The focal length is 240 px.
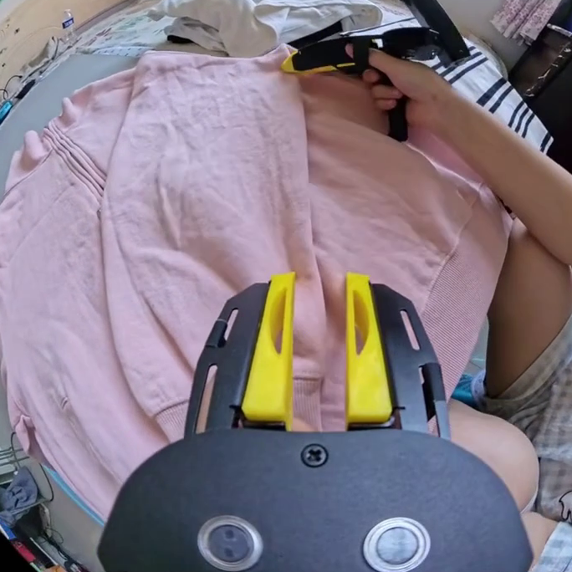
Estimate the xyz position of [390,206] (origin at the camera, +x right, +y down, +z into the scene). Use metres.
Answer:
(0.093, -0.071, 0.190)

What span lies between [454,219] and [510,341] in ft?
0.667

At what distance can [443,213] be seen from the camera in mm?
185

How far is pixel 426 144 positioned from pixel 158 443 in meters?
0.390

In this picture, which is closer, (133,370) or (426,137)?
(133,370)

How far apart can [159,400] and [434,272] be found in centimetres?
24.4

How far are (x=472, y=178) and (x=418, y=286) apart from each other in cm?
16.5

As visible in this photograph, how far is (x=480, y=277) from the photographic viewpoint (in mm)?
187

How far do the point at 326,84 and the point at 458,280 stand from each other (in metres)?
0.276

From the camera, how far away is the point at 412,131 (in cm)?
21.3

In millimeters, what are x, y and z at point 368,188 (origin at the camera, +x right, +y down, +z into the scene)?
(74, -89, 195)

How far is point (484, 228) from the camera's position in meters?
0.193

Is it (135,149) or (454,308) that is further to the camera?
(135,149)

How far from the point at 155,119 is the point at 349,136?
270 millimetres

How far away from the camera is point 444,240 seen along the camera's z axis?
18.3cm

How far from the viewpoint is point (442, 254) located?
18.2 cm

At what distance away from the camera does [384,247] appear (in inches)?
7.21

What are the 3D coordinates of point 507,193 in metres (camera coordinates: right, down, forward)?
(0.235, -0.097, 0.165)

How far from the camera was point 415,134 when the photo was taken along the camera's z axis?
21.4 cm

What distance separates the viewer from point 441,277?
0.594ft
